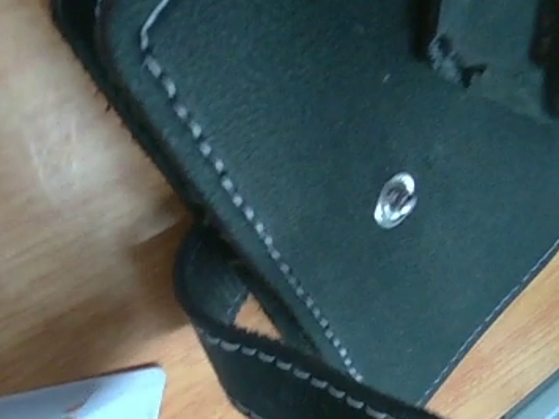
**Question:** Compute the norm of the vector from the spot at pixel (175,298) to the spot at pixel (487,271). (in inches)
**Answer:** Close to 2.4 inches.

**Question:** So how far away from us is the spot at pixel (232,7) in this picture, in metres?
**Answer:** About 0.068 metres.

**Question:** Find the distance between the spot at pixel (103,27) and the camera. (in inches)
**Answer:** 2.4 inches, roughly.

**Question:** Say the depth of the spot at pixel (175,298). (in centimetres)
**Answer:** Maybe 10.2 centimetres.

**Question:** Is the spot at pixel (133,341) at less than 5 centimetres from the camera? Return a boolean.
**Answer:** False

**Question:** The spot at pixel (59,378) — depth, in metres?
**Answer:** That's 0.093 metres.

